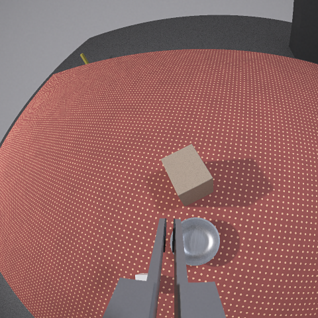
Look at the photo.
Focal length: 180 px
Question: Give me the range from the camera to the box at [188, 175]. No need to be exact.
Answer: 0.28 metres

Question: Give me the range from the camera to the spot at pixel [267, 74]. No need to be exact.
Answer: 0.44 metres

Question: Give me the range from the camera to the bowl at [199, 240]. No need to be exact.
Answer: 0.29 metres

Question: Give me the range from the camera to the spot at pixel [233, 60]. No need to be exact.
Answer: 0.52 metres

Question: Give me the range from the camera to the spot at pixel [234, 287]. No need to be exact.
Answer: 0.23 metres

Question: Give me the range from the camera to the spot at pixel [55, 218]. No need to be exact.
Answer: 0.40 metres

